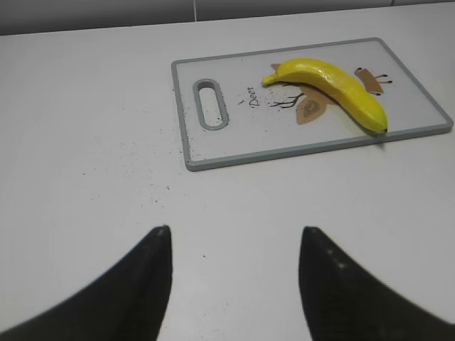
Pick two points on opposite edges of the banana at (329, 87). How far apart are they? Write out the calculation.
Real size ≈ 16.1 cm
Edge pixels: (279, 66), (385, 112)
Apparent size = √((385 - 279)² + (112 - 66)²) = 116 px
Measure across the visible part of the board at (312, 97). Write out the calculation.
Real size ≈ 35.9 cm
Edge pixels: (178, 116), (419, 83)
Apparent size = √((419 - 178)² + (116 - 83)²) = 243 px
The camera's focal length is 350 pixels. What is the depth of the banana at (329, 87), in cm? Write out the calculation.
Depth = focal length · real size / apparent size = 350 · 16.1 / 116 = 48.6 cm
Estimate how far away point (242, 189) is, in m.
0.41
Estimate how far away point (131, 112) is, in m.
0.49
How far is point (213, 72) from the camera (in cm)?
54.3
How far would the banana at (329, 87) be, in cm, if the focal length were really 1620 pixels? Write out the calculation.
Depth = focal length · real size / apparent size = 1620 · 16.1 / 116 = 224.8 cm
